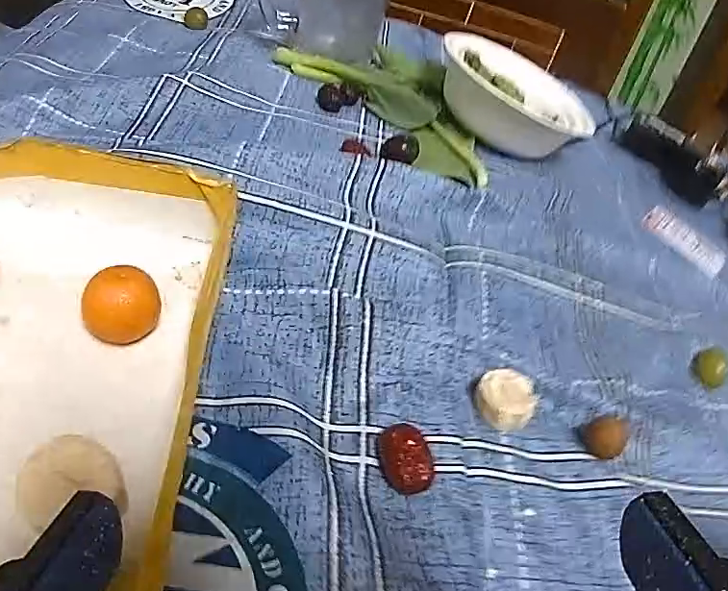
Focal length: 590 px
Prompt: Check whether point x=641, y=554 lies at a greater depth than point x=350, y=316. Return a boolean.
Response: false

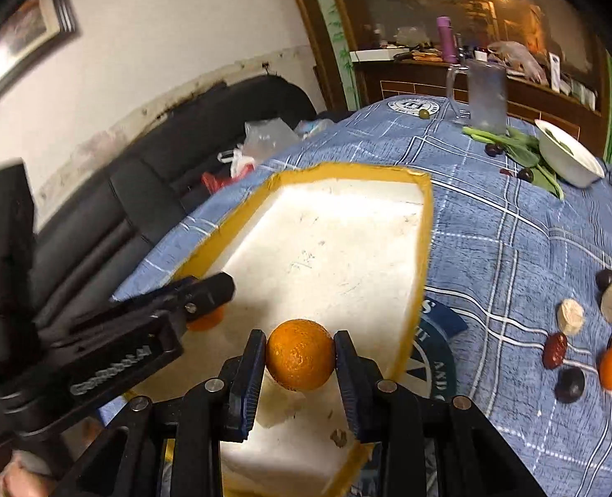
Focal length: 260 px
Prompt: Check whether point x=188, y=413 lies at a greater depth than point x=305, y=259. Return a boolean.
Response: false

